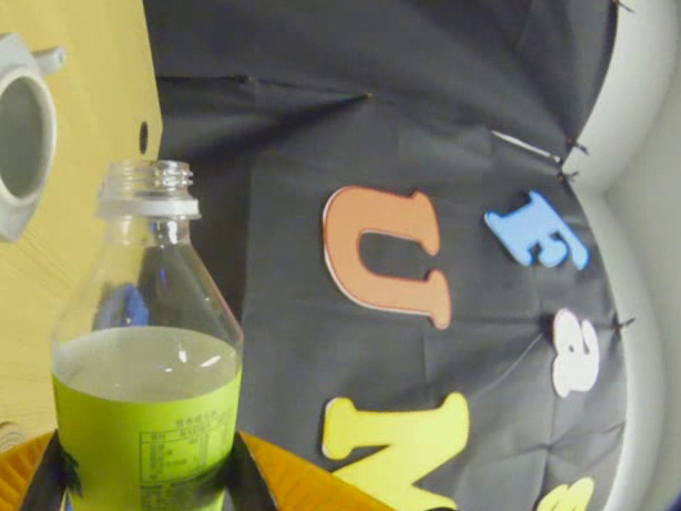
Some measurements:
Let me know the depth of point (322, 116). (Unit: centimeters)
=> 99.2 cm
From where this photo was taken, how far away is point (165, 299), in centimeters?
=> 9.8 cm
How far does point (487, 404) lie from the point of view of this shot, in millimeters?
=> 793 mm
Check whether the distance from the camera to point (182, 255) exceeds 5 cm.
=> Yes
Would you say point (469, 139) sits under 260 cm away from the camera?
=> Yes
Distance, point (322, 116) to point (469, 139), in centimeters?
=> 52.1 cm
